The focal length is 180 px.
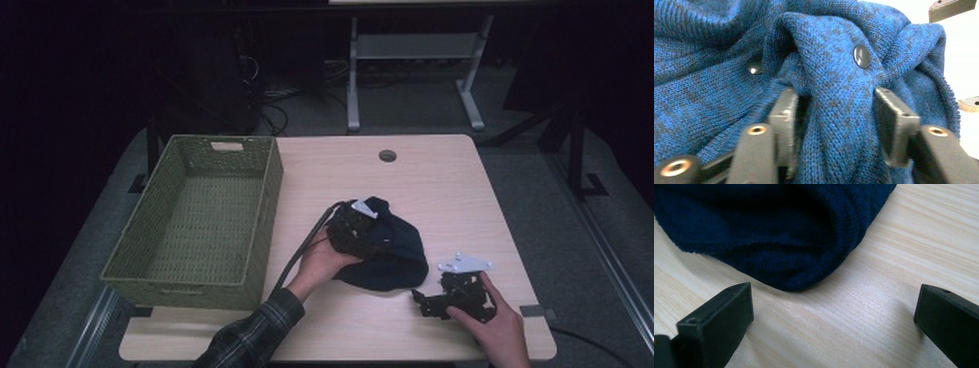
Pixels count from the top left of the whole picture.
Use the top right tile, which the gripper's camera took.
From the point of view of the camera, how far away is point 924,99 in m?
0.12

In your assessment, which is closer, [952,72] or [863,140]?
[863,140]

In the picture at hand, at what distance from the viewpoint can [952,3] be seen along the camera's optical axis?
0.17 meters

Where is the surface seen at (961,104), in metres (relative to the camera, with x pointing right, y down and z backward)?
(0.118, 0.011, -0.144)

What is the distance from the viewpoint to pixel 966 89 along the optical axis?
172 millimetres

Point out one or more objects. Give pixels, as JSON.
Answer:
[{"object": "blue garment", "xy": [727, 92]}]

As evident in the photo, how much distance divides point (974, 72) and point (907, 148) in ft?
0.56

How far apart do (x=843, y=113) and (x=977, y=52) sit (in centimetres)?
20.5

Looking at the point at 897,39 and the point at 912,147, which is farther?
the point at 897,39

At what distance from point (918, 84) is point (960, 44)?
0.388ft

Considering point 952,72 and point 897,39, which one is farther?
point 952,72

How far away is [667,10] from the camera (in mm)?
93

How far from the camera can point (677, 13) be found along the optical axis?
0.09 m

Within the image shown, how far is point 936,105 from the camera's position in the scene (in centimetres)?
12.0

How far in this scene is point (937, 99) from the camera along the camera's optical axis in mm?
122

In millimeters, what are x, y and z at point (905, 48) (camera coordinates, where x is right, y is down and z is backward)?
(52, -25, -103)

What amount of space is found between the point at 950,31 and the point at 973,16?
4.3cm

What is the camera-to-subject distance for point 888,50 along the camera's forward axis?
4.07 inches
